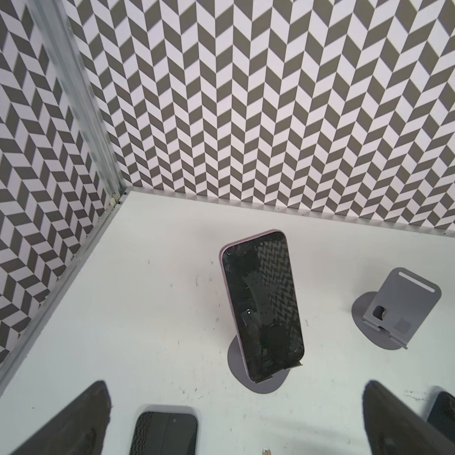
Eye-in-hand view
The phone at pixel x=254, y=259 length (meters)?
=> 0.151 m
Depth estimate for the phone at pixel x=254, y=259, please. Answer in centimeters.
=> 26.3 cm
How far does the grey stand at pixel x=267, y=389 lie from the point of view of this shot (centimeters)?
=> 32.6 cm
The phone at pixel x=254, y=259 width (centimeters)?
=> 7.2 cm
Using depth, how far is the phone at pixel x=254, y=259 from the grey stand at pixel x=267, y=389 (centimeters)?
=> 17.2 cm
